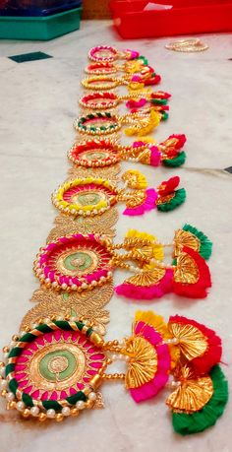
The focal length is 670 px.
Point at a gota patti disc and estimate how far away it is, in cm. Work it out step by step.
Position in the image: (54, 366)
Opposite edges: (15, 397), (97, 334)
Span in pixels = √((97 − 15)² + (397 − 334)²) = 103 px
True span ≈ 7.7 cm
Distance from the camera = focal length × true span ÷ span in pixels = 670 × 7.7 ÷ 103 = 50.1 cm
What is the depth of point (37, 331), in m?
0.519
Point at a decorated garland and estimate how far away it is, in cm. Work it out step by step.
Position in the image: (145, 268)
Opposite edges: (34, 262), (205, 264)
Span in pixels = √((205 − 34)² + (264 − 262)²) = 171 px
True span ≈ 15.1 cm
Distance from the camera = focal length × true span ÷ span in pixels = 670 × 15.1 ÷ 171 = 59.2 cm
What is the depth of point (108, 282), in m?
0.581
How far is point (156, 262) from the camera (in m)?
0.583
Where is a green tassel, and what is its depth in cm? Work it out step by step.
Position in the image: (206, 411)
Opposite edges: (182, 434), (226, 380)
Span in pixels = √((226 − 182)² + (434 − 380)²) = 70 px
True span ≈ 4.7 cm
Distance from the camera = focal length × true span ÷ span in pixels = 670 × 4.7 ÷ 70 = 45.0 cm
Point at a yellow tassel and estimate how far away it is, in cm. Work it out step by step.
Position in the image: (160, 330)
Opposite edges: (143, 311), (178, 360)
Span in pixels = √((178 − 143)² + (360 − 311)²) = 60 px
True span ≈ 4.7 cm
Distance from the camera = focal length × true span ÷ span in pixels = 670 × 4.7 ÷ 60 = 52.5 cm
